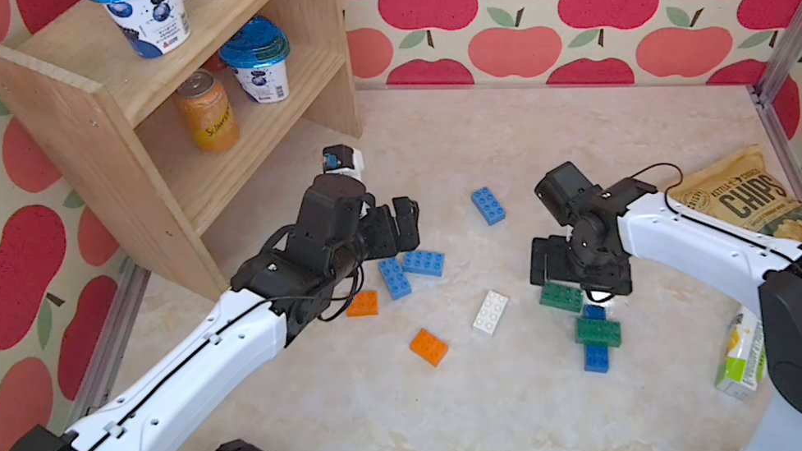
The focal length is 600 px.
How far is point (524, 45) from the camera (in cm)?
119.5
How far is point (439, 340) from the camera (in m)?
0.896
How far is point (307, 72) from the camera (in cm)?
96.3
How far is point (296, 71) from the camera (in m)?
0.967
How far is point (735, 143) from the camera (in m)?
1.149
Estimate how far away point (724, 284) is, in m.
0.553
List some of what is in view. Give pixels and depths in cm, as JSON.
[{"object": "wooden shelf unit", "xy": [181, 151], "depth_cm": 85.8}, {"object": "white lego brick", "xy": [488, 319], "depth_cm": 90.4}, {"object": "orange drink can", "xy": [208, 114], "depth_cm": 79.9}, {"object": "small blue lid cup", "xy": [257, 52], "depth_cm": 85.1}]
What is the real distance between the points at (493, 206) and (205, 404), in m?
0.621
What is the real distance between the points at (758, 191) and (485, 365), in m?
0.520
